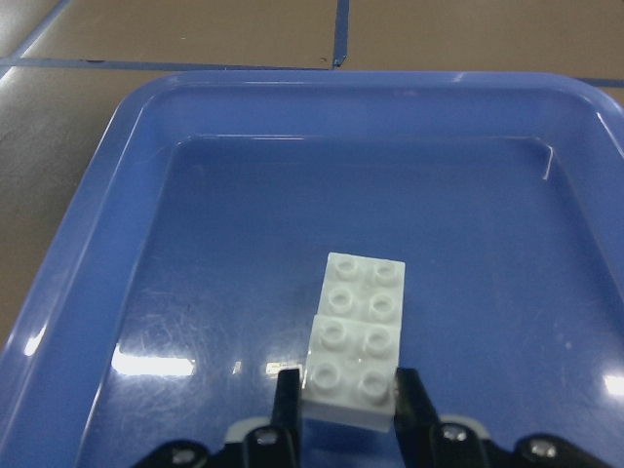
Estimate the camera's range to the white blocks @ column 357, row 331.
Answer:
It's about 0.165 m away.
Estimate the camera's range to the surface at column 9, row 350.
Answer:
It's about 0.155 m away.
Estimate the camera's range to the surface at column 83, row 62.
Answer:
It's about 0.329 m away.
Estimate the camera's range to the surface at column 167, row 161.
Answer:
It's about 0.258 m away.
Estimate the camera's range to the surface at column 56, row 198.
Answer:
It's about 0.244 m away.
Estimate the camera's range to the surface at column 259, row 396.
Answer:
It's about 0.174 m away.
